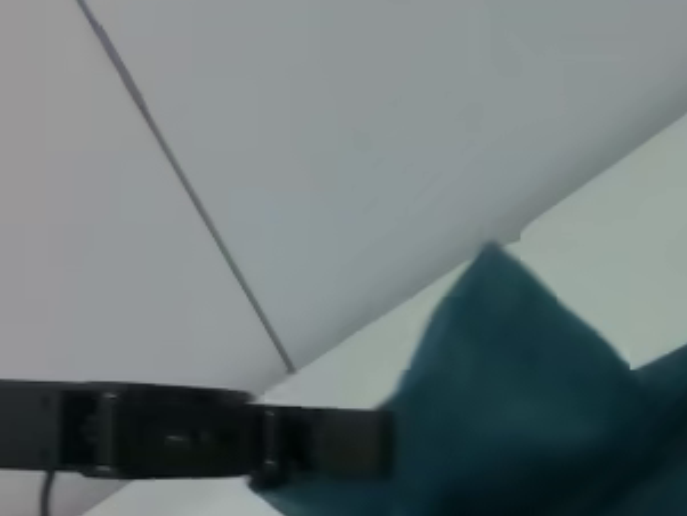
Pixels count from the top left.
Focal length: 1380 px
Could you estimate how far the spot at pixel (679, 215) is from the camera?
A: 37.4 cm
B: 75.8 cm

B

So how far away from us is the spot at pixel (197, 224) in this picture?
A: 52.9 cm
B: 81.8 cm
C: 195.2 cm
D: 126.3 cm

B

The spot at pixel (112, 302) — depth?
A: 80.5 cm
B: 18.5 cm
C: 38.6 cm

A

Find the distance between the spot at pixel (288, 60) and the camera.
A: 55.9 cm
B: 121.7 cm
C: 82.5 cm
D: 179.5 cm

C

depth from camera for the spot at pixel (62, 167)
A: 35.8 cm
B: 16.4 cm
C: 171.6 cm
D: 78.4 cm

D

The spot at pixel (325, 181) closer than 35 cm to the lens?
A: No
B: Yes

A

